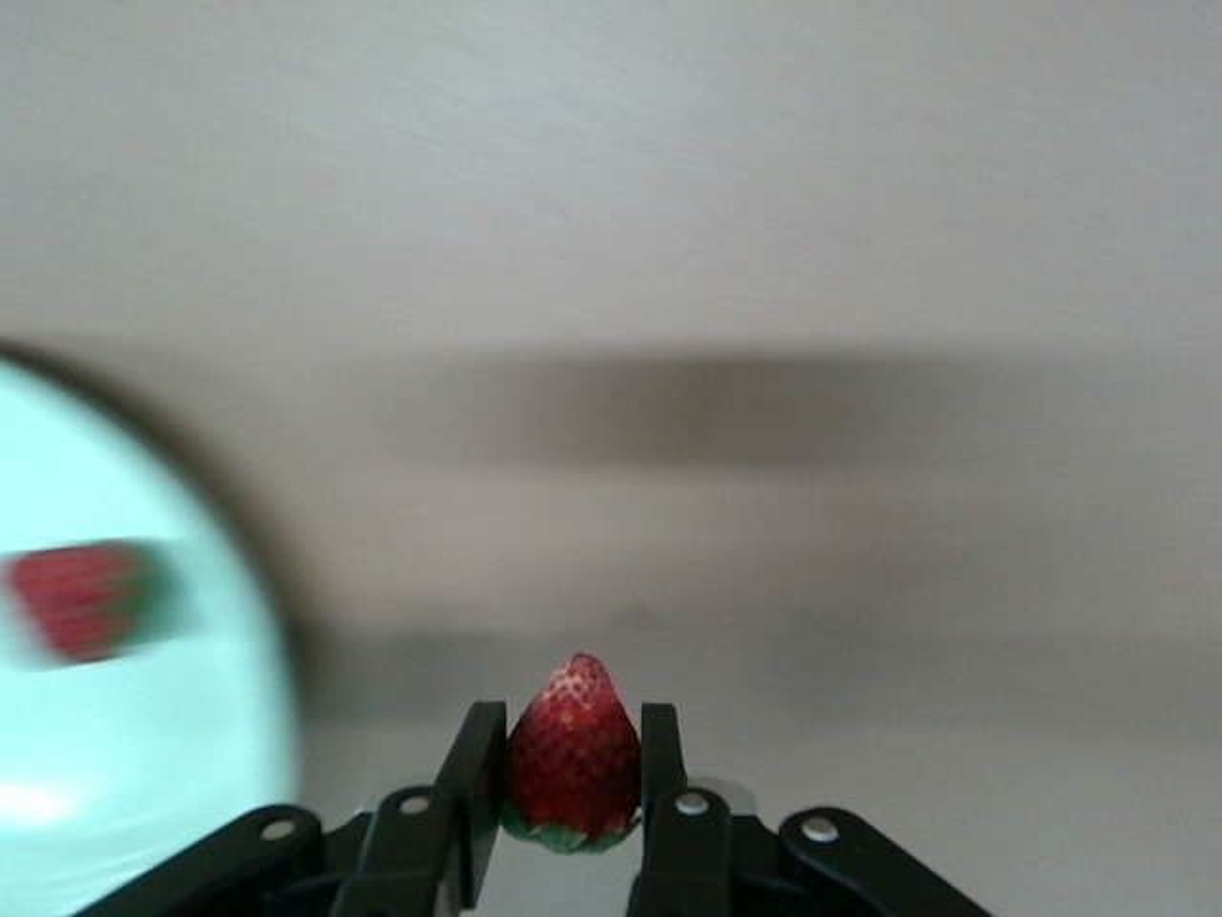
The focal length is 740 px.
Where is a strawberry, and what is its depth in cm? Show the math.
Position in the image: (575, 746)
Edges: (571, 658), (571, 851)
Size in the image = 851 - 658 = 193 px
Physical size ~ 3.7 cm
Depth = focal length * physical size / size in the image = 740 * 3.7 / 193 = 14.2 cm
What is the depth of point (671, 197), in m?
0.17
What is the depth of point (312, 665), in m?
0.22
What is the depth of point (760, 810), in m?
0.23
